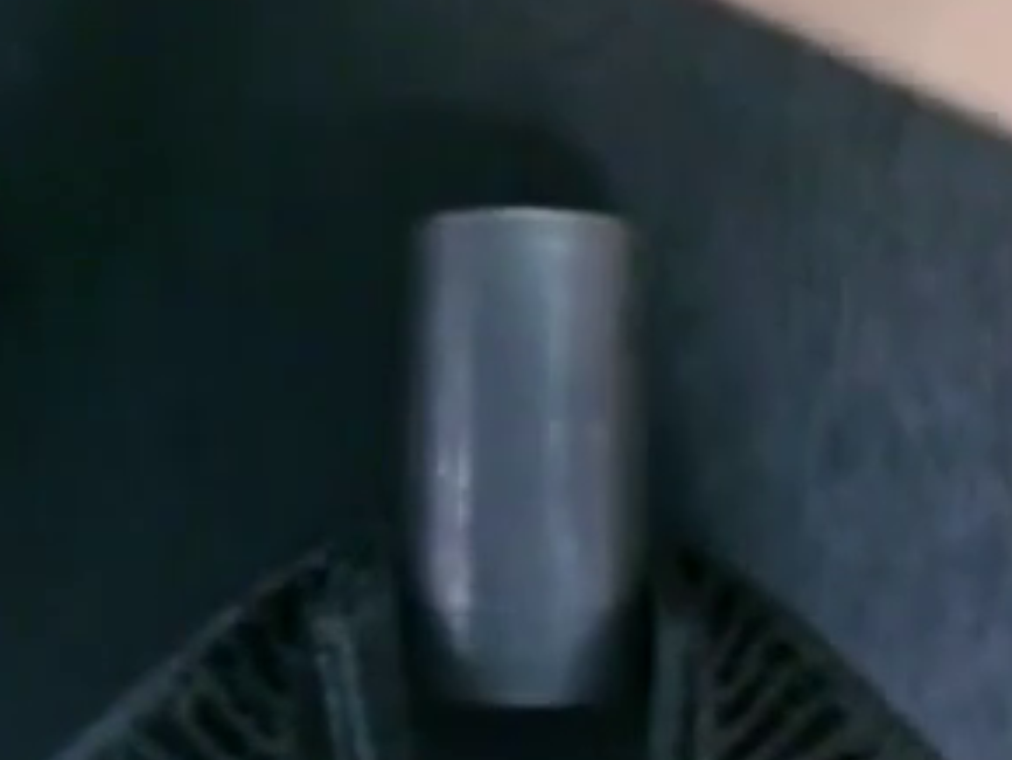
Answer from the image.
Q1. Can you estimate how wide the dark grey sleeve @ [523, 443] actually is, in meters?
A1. 0.019m.

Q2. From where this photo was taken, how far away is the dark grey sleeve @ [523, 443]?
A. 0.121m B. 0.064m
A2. A

